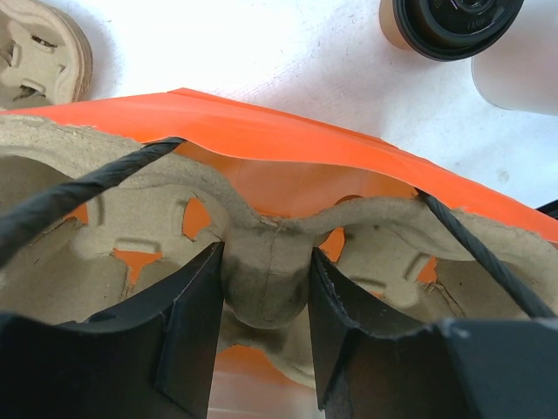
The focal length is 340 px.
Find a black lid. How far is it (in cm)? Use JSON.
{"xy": [445, 30], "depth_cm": 22.5}
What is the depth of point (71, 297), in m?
0.150
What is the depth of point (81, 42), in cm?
26.9
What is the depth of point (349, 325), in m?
0.067
